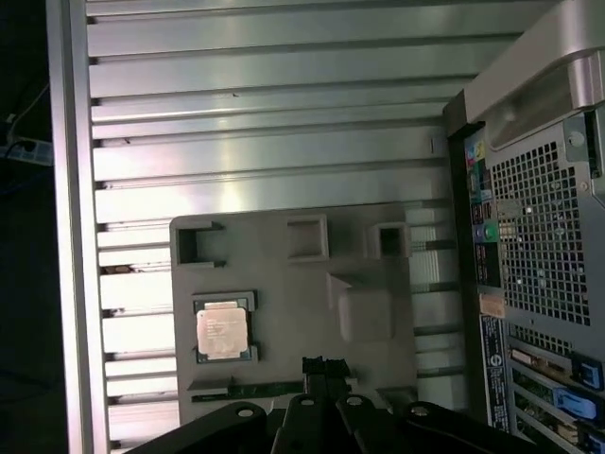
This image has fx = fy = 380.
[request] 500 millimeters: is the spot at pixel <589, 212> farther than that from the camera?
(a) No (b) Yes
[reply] a
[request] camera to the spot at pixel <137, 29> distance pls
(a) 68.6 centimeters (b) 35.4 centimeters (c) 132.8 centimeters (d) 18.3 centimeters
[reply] b
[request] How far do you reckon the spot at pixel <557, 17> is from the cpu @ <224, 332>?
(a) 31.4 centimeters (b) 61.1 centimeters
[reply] a
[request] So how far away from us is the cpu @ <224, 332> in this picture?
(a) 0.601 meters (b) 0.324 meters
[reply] b
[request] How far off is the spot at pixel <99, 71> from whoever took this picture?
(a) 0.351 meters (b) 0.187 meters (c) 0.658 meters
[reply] a
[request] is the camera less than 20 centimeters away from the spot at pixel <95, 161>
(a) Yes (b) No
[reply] b
